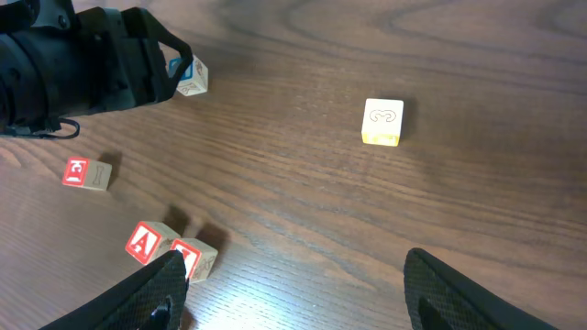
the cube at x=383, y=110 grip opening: 2.9 cm
